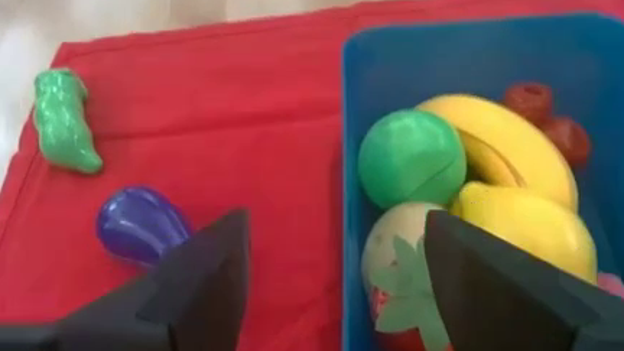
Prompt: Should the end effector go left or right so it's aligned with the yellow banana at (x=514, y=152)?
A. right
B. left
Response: A

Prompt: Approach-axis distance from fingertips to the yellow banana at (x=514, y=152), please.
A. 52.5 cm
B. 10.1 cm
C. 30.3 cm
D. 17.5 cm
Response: B

